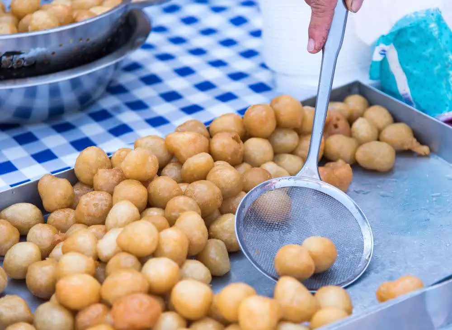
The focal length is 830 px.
The estimated depth of the pale fried dough ball at 402,139 from the camera is 83.2 cm.
The span of the pale fried dough ball at 402,139 along its longest direction is 5.2 cm.
The pale fried dough ball at 402,139 is roughly 2.8 cm across.
